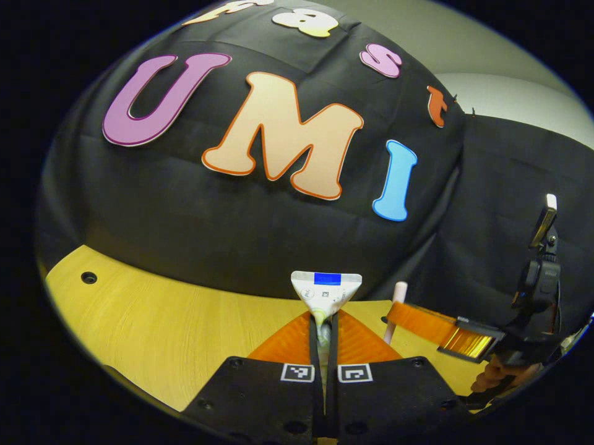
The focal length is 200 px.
Camera-to-black cloth wall located at (x=228, y=216) range?
[A] 42.5 centimetres
[B] 93.2 centimetres
A
Find the depth of the toothpaste tube located at (x=325, y=290).
[A] 8.2 centimetres
[B] 12.3 centimetres
B
Tell me: the point at (x=471, y=112) or the point at (x=299, y=104), which is nearer the camera?
[A] the point at (x=471, y=112)
[B] the point at (x=299, y=104)
B
What depth does the camera see the point at (x=355, y=279) at?
[A] 12.6 centimetres
[B] 6.4 centimetres
[C] 1.6 centimetres
[D] 3.2 centimetres
A
